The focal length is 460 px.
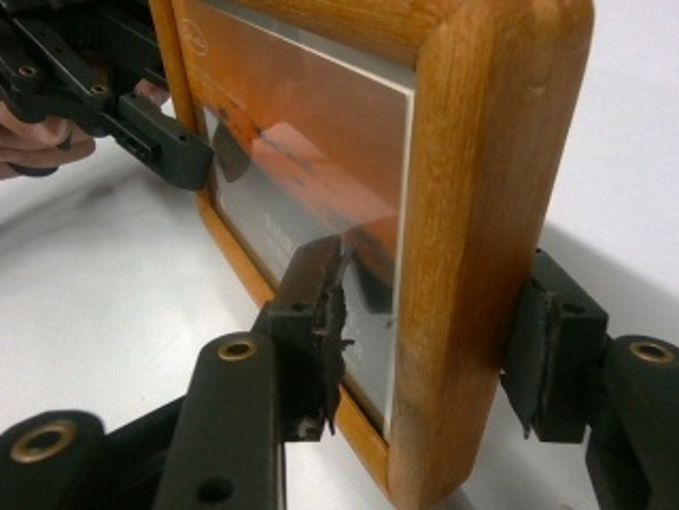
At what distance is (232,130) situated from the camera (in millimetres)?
170

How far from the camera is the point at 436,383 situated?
0.077 m

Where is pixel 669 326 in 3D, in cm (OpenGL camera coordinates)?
(9.9, -2.1, -13.1)

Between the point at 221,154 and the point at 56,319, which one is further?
the point at 56,319

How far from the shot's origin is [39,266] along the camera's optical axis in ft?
0.886

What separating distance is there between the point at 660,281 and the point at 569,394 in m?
0.096

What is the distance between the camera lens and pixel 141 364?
7.67 inches

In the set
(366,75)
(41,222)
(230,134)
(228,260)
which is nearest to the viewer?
(366,75)

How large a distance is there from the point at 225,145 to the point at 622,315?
5.96 inches

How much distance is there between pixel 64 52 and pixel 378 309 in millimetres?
172

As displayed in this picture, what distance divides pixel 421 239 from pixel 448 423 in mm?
38

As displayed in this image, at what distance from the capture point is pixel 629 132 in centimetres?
18.8

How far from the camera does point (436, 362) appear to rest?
75 millimetres

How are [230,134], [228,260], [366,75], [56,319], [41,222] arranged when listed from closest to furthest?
[366,75]
[230,134]
[228,260]
[56,319]
[41,222]

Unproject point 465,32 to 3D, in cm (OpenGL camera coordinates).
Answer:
(1.5, 2.6, -5.2)

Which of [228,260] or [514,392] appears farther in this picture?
[228,260]

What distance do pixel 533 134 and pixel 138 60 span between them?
0.692ft

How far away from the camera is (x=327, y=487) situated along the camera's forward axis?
0.449 feet

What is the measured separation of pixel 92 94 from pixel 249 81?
3.17 inches

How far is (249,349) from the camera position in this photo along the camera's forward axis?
0.072 metres

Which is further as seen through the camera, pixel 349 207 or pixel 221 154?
pixel 221 154

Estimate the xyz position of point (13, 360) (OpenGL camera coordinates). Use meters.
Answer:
(-0.151, -0.049, -0.223)

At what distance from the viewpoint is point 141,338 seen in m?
0.205
